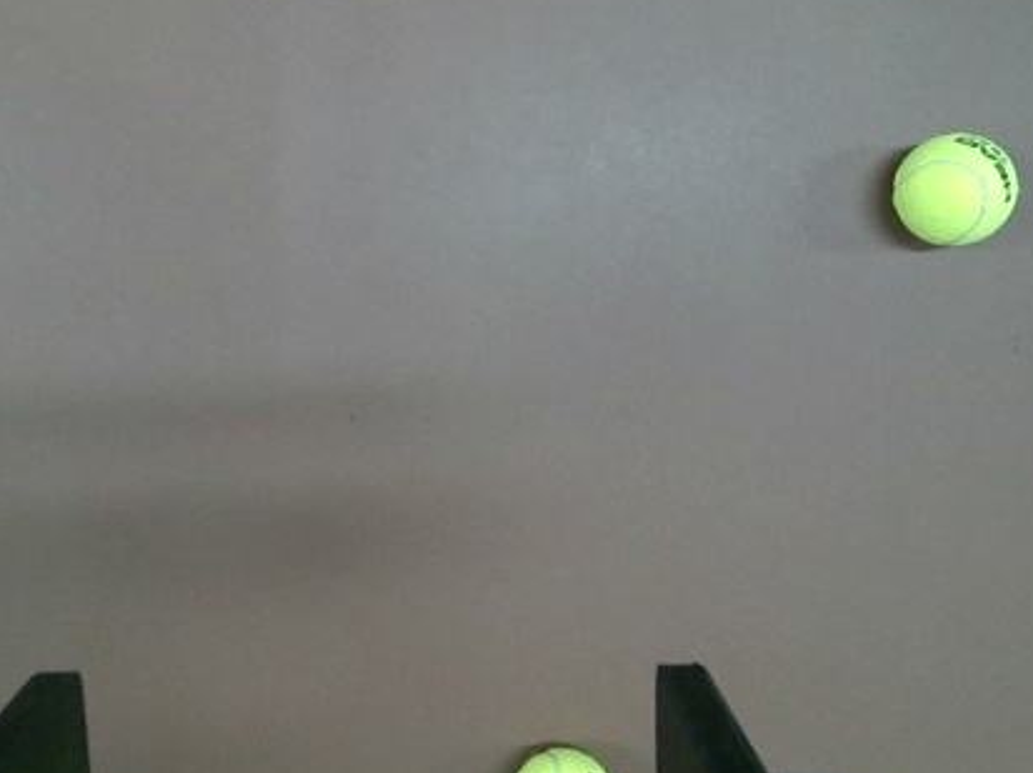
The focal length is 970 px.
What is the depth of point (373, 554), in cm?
64.0
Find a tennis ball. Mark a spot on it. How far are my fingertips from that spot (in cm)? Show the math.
Where the fingertips would meet: pixel (372, 681), depth: about 16.4 cm
Tennis ball: pixel (956, 186), depth: about 55.5 cm
Ahead = object depth - fingertip depth = 55.5 - 16.4 = 39.1 cm
Right of the fingertips: about 31.1 cm
Down from the fingertips: about -14.2 cm
Distance = sqrt(ahead^2 + right^2 + down^2) = sqrt(39.1^2 + 31.1^2 + (-14.2)^2) = 51.9 cm
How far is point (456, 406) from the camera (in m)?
0.630
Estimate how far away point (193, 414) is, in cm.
63.5
